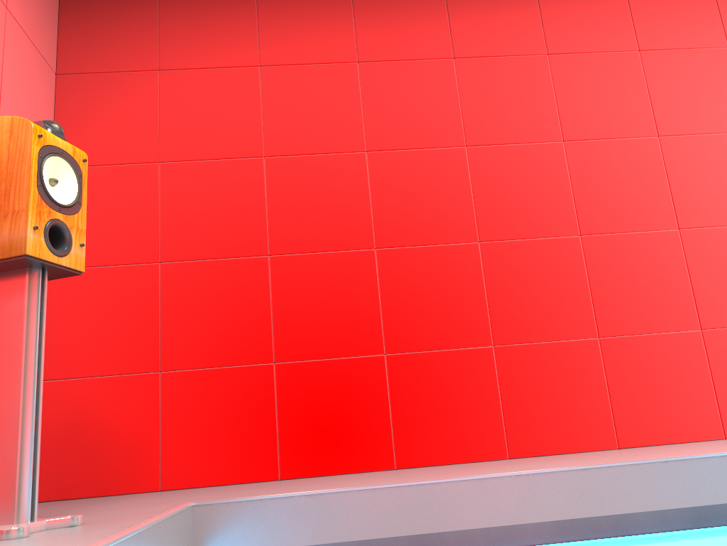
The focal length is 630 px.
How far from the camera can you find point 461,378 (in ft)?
9.32

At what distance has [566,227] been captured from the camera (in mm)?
3060

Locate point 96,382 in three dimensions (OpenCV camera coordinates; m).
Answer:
(-1.16, 0.48, 2.74)

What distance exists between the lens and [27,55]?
2.79 m

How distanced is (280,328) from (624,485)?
5.04ft

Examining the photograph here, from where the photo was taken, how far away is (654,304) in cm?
299

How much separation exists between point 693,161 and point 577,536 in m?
2.04

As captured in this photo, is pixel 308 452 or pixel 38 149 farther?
pixel 308 452

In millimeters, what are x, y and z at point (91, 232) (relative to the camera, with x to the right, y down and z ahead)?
(-1260, -189, 2914)

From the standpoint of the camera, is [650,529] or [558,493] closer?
[558,493]

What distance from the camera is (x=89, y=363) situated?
2762 mm

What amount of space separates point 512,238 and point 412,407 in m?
0.94

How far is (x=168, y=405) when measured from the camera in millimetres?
2737

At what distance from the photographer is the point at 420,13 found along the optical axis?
10.9ft

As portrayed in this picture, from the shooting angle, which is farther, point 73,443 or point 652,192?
point 652,192

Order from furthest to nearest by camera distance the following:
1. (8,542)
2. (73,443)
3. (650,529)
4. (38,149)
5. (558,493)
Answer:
(73,443), (650,529), (558,493), (38,149), (8,542)

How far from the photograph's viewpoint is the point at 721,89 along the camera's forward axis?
331cm

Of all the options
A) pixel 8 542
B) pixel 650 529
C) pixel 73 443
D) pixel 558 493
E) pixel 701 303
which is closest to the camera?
pixel 8 542

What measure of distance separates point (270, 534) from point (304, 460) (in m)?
0.83

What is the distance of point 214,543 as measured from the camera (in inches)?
73.7

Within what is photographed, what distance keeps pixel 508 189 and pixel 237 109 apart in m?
1.39

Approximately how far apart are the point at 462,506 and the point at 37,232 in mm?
1432

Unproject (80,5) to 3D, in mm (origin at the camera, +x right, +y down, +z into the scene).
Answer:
(-1444, -1365, 3214)
